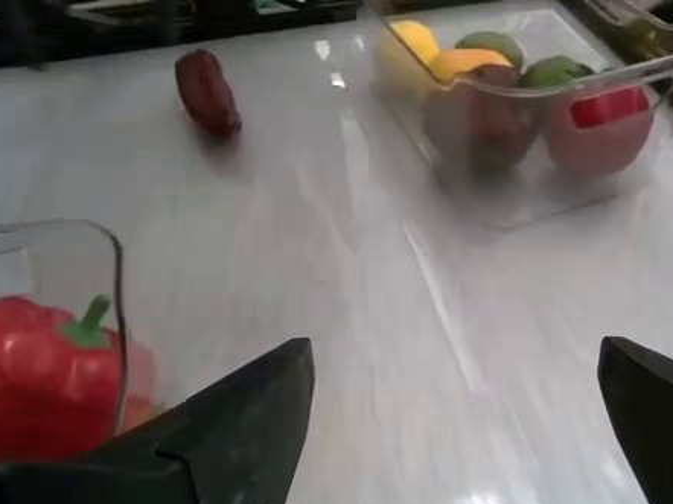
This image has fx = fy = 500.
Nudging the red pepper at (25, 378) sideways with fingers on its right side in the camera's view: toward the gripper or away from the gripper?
away from the gripper
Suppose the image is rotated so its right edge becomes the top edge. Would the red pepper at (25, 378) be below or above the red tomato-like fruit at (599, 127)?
below
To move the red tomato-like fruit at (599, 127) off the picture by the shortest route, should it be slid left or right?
right
